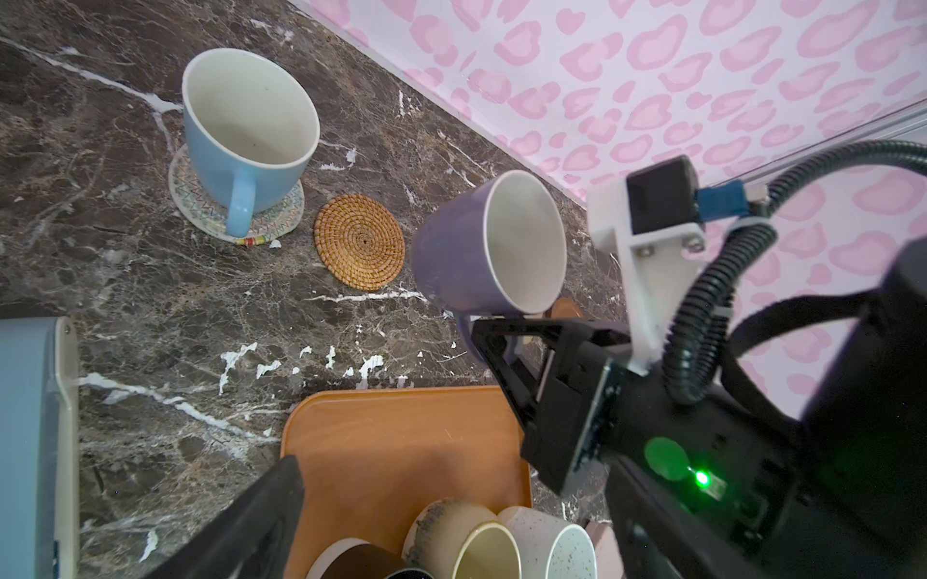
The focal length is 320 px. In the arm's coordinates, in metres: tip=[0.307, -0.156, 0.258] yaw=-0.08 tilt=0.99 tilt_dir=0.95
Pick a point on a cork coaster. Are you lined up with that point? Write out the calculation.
Cork coaster: at (358, 234)
Spot straight below the gripper: (268, 434)
Offset right in the image ~ 0.059 m
Offset up in the image ~ 0.195 m
Image right, in the arm's axes = (cos(yaw), sin(yaw)) = (cos(-0.08), sin(-0.08)) = (0.997, -0.080)
Image up, in the arm's axes = (-sin(yaw), cos(yaw)) = (0.080, 0.997)
Move = offset right * image right + offset up * image up = 0.059 * (0.997, -0.080) + 0.195 * (0.080, 0.997) = (0.074, 0.190) m
New position = tip + move = (0.307, -0.156) + (0.074, 0.190) = (0.381, 0.034) m
Distance to move = sqrt(0.074**2 + 0.190**2) = 0.204 m
Lined up (within 0.02 m)? 0.204 >= 0.02, so no
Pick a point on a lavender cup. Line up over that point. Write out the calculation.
Lavender cup: at (478, 258)
Spot straight below the gripper: (268, 434)
Offset right in the image ~ 0.057 m
Offset up in the image ~ 0.096 m
Image right, in the arm's axes = (cos(yaw), sin(yaw)) = (cos(-0.08), sin(-0.08)) = (0.997, -0.080)
Image up, in the arm's axes = (-sin(yaw), cos(yaw)) = (0.080, 0.997)
Move = offset right * image right + offset up * image up = 0.057 * (0.997, -0.080) + 0.096 * (0.080, 0.997) = (0.065, 0.091) m
New position = tip + move = (0.307, -0.156) + (0.065, 0.091) = (0.372, -0.065) m
Distance to move = sqrt(0.065**2 + 0.091**2) = 0.112 m
Lined up before moving (within 0.02 m)? 0.112 >= 0.02, so no
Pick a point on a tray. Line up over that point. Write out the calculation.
Tray: at (391, 451)
Spot straight below the gripper: (268, 434)
Offset right in the image ~ 0.116 m
Offset up in the image ~ -0.020 m
Image right, in the arm's axes = (cos(yaw), sin(yaw)) = (cos(-0.08), sin(-0.08)) = (0.997, -0.080)
Image up, in the arm's axes = (-sin(yaw), cos(yaw)) = (0.080, 0.997)
Move = offset right * image right + offset up * image up = 0.116 * (0.997, -0.080) + (-0.020) * (0.080, 0.997) = (0.114, -0.029) m
New position = tip + move = (0.307, -0.156) + (0.114, -0.029) = (0.421, -0.185) m
Distance to move = sqrt(0.114**2 + (-0.029)**2) = 0.118 m
Lined up before moving (within 0.02 m)? 0.118 >= 0.02, so no
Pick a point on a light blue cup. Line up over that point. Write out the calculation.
Light blue cup: at (249, 109)
Spot straight below the gripper: (268, 434)
Offset right in the image ~ -0.066 m
Offset up in the image ~ 0.232 m
Image right, in the arm's axes = (cos(yaw), sin(yaw)) = (cos(-0.08), sin(-0.08)) = (0.997, -0.080)
Image up, in the arm's axes = (-sin(yaw), cos(yaw)) = (0.080, 0.997)
Move = offset right * image right + offset up * image up = -0.066 * (0.997, -0.080) + 0.232 * (0.080, 0.997) = (-0.047, 0.237) m
New position = tip + move = (0.307, -0.156) + (-0.047, 0.237) = (0.260, 0.081) m
Distance to move = sqrt((-0.047)**2 + 0.237**2) = 0.242 m
Lined up before moving (within 0.02 m)? 0.242 >= 0.02, so no
